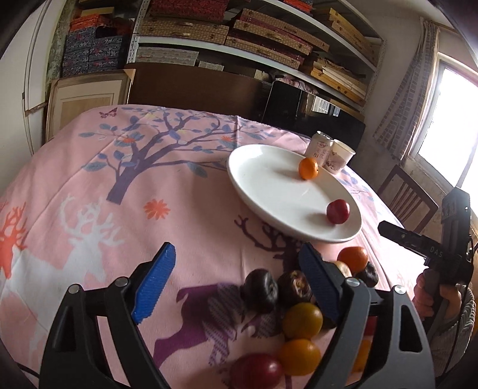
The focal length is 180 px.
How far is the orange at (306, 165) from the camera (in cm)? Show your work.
Real span ≈ 4.8 cm
Edge pixels: (304, 157), (311, 179)
Apparent span = √((311 - 304)² + (179 - 157)²) = 23 px
Distance = focal length · real span / apparent span = 180 · 4.8 / 23 = 37.6 cm
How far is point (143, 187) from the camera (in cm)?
22.8
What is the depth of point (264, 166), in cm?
35.4
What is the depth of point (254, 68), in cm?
106.2
